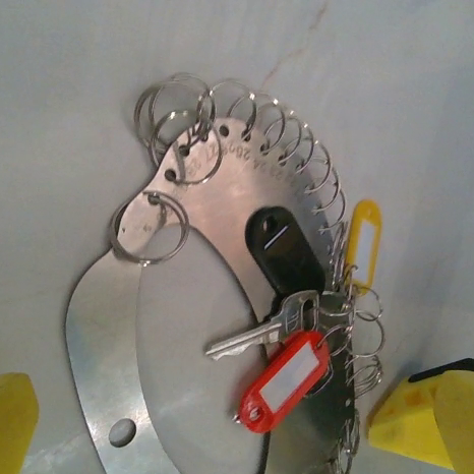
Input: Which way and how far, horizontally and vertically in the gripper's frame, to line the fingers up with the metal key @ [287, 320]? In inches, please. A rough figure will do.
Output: Go 1 inch to the right and 1 inch down.
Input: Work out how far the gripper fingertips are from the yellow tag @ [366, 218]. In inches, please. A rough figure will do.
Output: 5 inches.
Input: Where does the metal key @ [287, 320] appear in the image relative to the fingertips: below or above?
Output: The metal key @ [287, 320] appears above the fingertips in the image.
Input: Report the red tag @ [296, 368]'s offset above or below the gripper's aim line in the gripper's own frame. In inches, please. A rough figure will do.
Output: The up/down offset of the red tag @ [296, 368] from the tool axis, in gripper coordinates, is 2 inches down.
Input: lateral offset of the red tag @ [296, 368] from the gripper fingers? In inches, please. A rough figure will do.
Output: Around 1 inch to the right.
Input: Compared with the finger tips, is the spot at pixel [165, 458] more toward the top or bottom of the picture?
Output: The spot at pixel [165, 458] is nearer the bottom of the picture than the finger tips.
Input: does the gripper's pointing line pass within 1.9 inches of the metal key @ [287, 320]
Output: Yes
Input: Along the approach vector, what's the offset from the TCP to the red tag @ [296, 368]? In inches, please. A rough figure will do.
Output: Close to 2 inches.
